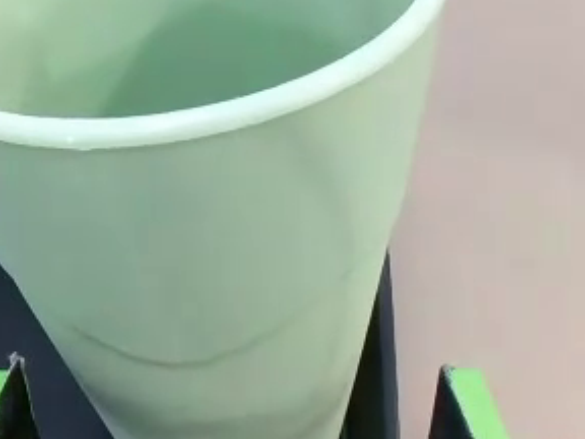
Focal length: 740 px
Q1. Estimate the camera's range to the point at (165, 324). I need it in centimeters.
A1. The camera is separated from the point at (165, 324) by 10.4 centimeters.

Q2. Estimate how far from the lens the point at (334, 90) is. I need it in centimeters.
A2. The distance between the lens and the point at (334, 90) is 7.9 centimeters.

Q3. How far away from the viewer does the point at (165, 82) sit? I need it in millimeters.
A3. The point at (165, 82) has a depth from the camera of 163 millimeters.

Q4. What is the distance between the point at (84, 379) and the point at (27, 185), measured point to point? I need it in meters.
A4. distance from the point at (84, 379) to the point at (27, 185) is roughly 0.068 meters

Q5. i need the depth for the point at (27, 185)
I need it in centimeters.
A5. Measured from the camera, the point at (27, 185) is 8.1 centimeters away.

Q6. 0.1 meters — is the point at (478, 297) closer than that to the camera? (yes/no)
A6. No.

